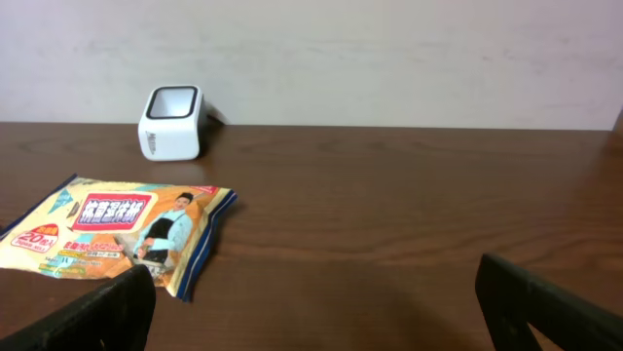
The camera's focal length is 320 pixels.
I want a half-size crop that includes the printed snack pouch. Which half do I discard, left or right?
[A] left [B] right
[B]
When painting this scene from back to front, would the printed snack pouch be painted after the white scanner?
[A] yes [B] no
[A]
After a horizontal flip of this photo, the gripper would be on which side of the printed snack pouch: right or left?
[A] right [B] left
[B]
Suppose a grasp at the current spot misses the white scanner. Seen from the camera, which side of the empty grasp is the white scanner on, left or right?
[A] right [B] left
[B]
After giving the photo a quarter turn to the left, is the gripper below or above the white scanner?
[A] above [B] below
[A]
